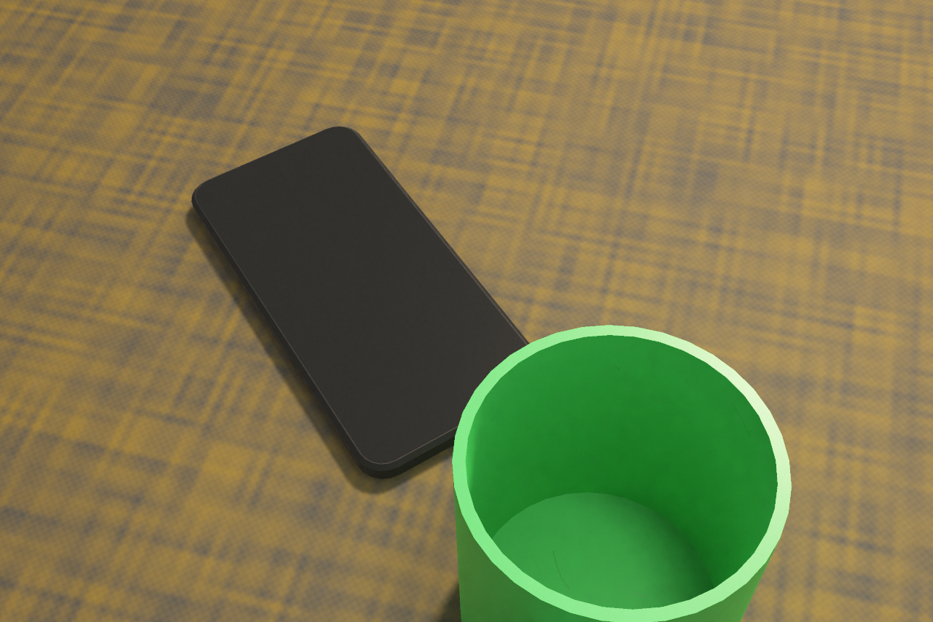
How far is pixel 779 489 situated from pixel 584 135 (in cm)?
22.0

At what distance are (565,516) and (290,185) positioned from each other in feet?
0.536

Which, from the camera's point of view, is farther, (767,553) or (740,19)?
(740,19)

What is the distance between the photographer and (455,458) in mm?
255

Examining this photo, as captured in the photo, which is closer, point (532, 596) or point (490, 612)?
point (532, 596)

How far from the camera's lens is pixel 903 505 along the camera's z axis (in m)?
0.341

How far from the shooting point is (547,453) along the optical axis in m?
0.317

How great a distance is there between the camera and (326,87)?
1.503ft

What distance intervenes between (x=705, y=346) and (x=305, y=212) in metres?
0.150

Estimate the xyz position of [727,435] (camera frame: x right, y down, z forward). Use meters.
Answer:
(0.065, 0.031, 0.280)

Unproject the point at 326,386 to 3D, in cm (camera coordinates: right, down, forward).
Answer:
(-4.5, 2.4, 36.1)

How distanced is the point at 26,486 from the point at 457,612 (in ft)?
0.463

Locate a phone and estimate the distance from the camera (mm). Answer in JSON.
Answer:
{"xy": [358, 294], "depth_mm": 383}

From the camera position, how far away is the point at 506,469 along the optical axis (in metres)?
0.309

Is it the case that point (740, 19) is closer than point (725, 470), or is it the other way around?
point (725, 470)

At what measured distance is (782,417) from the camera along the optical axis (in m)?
0.360

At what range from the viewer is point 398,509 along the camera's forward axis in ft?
1.126

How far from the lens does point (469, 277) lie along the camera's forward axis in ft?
1.268
